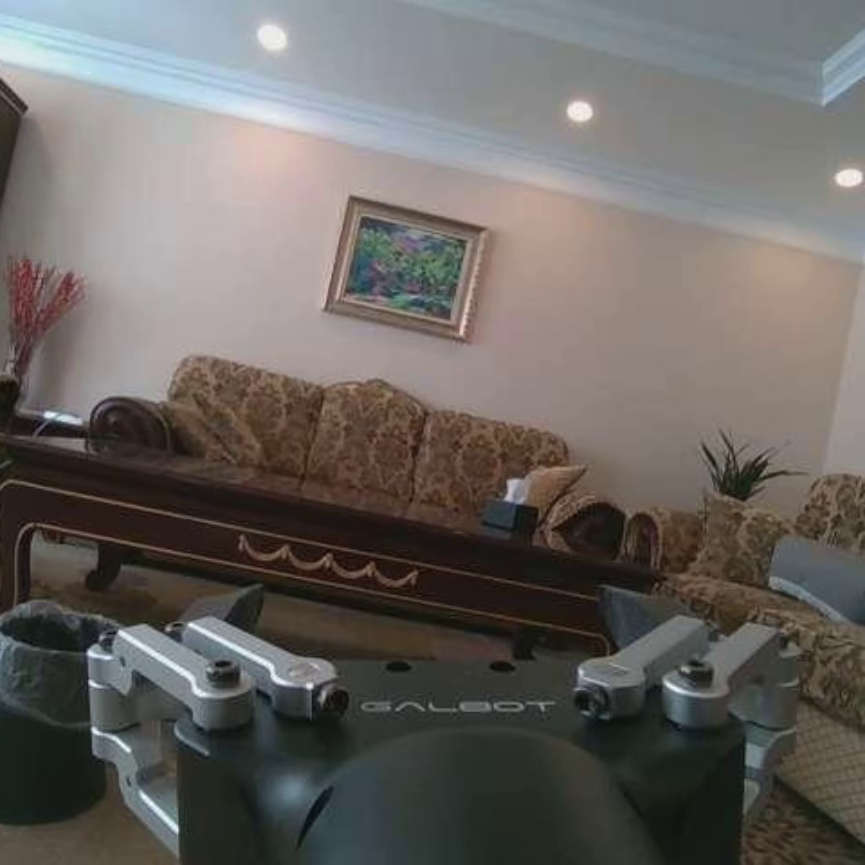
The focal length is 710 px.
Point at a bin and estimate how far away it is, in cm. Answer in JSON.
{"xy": [31, 712], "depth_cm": 105.3}
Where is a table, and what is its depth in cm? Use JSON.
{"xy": [283, 530], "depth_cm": 176.7}
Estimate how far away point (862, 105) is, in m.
3.020
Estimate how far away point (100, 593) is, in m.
2.370
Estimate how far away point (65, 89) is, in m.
3.819
